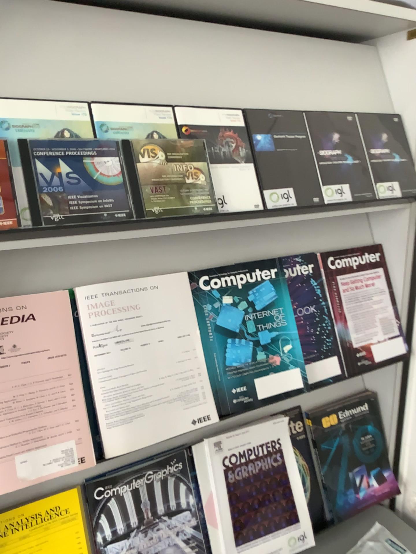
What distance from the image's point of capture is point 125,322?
0.77 meters

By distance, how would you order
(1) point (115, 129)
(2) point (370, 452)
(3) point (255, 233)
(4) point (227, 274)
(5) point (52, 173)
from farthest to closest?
(2) point (370, 452)
(3) point (255, 233)
(4) point (227, 274)
(1) point (115, 129)
(5) point (52, 173)

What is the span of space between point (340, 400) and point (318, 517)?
28 centimetres

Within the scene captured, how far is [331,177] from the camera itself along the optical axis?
0.88 metres

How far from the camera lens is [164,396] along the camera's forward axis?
30.8 inches

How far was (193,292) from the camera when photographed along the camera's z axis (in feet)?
2.84

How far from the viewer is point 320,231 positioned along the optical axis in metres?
1.04

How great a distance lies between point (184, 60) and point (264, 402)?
645 millimetres

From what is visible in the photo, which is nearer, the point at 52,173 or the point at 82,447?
the point at 52,173

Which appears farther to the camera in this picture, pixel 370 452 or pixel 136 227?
pixel 370 452

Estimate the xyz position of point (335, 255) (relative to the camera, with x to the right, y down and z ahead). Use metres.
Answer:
(0.29, -0.04, 1.04)

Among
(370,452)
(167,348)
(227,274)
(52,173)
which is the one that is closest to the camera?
(52,173)

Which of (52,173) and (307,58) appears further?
(307,58)

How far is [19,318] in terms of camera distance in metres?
0.70

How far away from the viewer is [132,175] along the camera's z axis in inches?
27.0

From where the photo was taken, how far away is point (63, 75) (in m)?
0.69

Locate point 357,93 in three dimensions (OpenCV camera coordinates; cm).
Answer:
(32, -38, 99)

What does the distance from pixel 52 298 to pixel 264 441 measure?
1.88 feet

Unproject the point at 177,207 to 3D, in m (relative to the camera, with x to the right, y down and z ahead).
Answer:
(-0.05, -0.10, 0.71)

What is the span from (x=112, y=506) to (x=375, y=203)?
771mm

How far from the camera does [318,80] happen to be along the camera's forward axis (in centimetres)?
94

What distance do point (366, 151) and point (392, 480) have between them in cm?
83

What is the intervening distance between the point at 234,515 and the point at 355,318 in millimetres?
491
